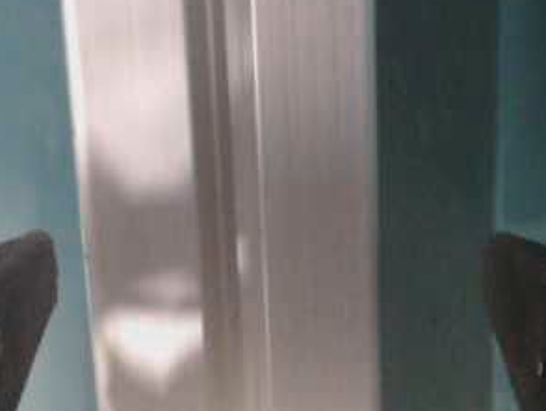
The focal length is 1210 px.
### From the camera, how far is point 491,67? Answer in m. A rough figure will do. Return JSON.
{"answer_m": 0.17}

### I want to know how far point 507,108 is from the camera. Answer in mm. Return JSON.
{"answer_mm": 171}

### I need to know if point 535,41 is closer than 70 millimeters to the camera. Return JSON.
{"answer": false}

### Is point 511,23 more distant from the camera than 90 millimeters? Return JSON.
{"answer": true}

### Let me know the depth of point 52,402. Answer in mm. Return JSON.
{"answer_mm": 190}

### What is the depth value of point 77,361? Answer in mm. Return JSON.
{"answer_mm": 188}

